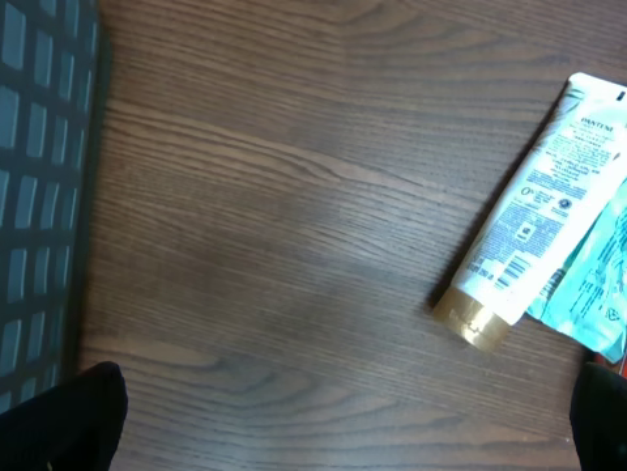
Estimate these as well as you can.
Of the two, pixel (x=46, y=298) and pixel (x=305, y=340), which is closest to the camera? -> pixel (x=46, y=298)
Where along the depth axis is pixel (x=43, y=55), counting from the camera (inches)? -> 8.8 inches
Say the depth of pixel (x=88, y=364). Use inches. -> 12.4 inches
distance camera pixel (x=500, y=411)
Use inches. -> 12.1 inches
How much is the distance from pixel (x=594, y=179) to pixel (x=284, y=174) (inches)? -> 8.3 inches
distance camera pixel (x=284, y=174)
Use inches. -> 12.3 inches
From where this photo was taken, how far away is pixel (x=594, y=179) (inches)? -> 10.5 inches
